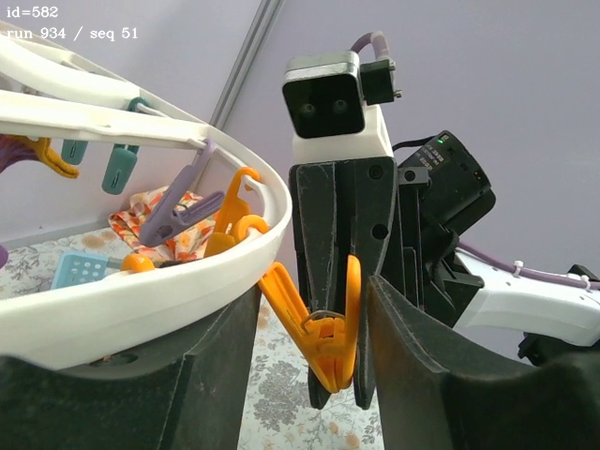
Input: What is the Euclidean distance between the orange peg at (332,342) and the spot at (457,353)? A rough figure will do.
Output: approx. 0.08 metres
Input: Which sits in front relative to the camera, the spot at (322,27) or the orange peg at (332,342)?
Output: the orange peg at (332,342)
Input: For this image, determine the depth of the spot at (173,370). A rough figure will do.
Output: approx. 0.06 metres
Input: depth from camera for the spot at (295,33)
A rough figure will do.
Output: approx. 0.86 metres
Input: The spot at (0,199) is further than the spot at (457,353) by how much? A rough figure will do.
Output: approx. 0.57 metres
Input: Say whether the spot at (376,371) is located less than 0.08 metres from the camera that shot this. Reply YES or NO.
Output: NO
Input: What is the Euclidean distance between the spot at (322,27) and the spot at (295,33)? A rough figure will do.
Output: approx. 0.06 metres
